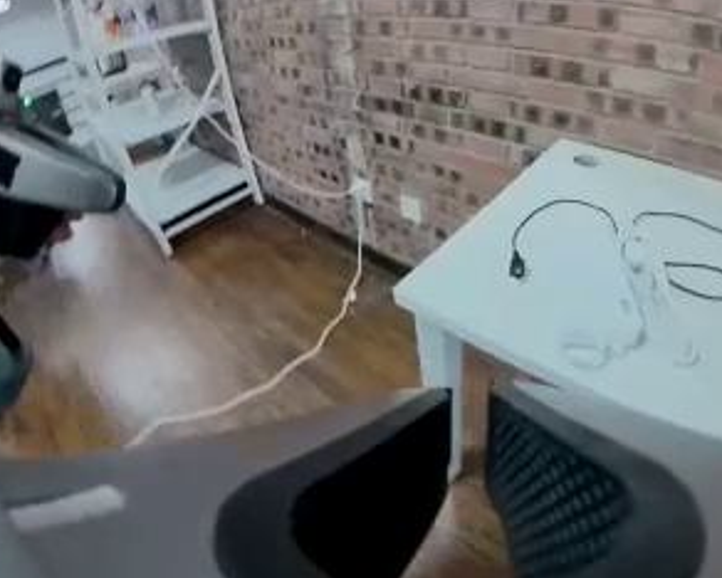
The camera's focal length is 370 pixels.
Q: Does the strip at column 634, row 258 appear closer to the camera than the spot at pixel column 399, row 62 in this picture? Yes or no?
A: yes
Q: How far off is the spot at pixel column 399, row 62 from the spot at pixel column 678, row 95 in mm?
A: 751 millimetres
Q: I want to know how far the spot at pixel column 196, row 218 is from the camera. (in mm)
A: 1973 millimetres
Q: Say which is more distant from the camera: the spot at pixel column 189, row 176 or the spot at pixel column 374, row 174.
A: the spot at pixel column 189, row 176
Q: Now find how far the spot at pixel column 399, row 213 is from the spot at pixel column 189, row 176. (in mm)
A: 1475 millimetres
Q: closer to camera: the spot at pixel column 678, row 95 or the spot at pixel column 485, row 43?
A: the spot at pixel column 678, row 95
